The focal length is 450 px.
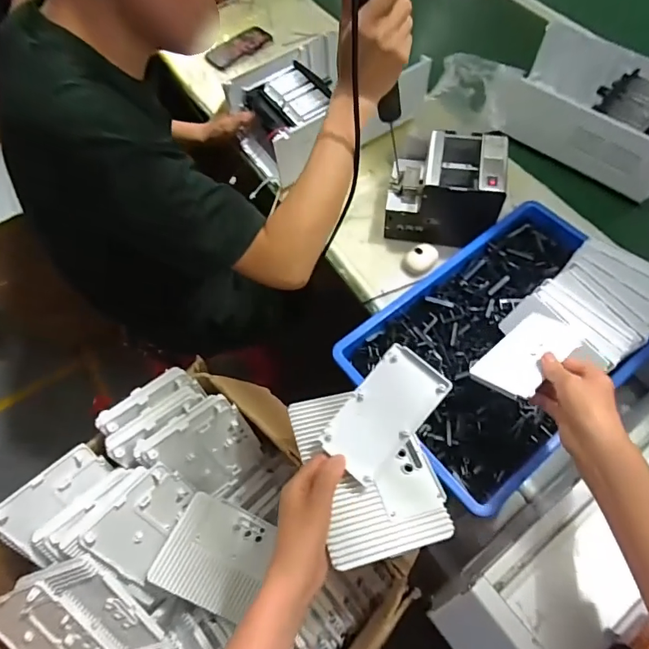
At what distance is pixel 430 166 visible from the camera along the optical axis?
2.322ft

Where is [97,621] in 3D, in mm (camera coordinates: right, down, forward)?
(-294, 384, 582)

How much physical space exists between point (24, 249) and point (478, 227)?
1.180 m

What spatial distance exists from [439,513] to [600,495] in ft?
0.486

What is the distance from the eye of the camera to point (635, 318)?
609 mm

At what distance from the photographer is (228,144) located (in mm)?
939

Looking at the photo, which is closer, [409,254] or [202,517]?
[202,517]

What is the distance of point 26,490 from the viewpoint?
0.556 meters

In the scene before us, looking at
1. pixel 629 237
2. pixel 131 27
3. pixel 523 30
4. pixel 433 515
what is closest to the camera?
pixel 433 515

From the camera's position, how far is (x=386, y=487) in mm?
479

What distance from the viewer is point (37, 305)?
4.512ft

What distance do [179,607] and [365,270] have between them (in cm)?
60.5

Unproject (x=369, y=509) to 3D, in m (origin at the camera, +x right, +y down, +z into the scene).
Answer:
(0.046, 0.191, 0.463)

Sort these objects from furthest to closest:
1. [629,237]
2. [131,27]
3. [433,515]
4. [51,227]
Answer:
[629,237] > [51,227] > [131,27] > [433,515]

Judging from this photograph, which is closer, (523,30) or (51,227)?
(51,227)

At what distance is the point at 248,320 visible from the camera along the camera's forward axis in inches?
38.59

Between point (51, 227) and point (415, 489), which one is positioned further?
point (51, 227)

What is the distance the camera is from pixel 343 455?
1.516 ft

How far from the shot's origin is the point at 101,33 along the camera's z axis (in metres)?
0.581

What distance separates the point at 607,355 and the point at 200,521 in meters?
0.597

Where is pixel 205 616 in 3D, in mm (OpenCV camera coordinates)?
(-177, 433, 668)

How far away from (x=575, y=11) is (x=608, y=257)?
1.214 metres

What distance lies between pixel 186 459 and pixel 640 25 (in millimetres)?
1678
